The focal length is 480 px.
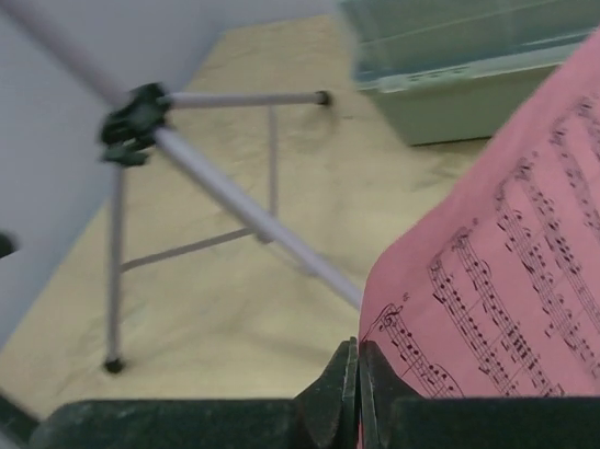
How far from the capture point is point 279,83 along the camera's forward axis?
0.718 metres

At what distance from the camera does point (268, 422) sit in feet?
0.109

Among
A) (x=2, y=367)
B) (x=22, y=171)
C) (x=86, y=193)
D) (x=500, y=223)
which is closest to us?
(x=500, y=223)

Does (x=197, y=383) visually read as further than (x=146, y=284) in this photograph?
No

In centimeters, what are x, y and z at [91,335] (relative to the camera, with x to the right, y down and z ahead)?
(-25.5, 13.9, 62.6)

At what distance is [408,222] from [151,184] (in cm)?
43.2

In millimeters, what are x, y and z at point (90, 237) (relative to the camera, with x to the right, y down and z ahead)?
(-308, 19, 755)

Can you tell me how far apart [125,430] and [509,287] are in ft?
0.507

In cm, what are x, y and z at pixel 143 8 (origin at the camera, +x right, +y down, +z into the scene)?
(-26.2, -36.7, 85.3)

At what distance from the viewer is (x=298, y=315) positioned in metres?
0.475

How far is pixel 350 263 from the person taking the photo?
18.75 inches

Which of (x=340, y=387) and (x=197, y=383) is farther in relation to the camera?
(x=197, y=383)

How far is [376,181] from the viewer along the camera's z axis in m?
0.515

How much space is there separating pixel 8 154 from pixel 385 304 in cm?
74.3

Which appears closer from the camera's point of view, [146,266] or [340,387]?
[340,387]

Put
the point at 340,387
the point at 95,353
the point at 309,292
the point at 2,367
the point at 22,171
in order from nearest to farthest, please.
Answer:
the point at 340,387, the point at 309,292, the point at 95,353, the point at 2,367, the point at 22,171

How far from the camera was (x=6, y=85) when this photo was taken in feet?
2.371

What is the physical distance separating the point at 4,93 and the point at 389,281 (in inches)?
29.56

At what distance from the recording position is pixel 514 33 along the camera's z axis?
1.164 ft

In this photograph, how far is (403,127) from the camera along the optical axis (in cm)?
49.1

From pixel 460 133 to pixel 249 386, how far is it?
12.88 inches

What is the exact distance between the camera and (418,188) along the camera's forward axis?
0.481m

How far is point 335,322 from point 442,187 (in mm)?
171
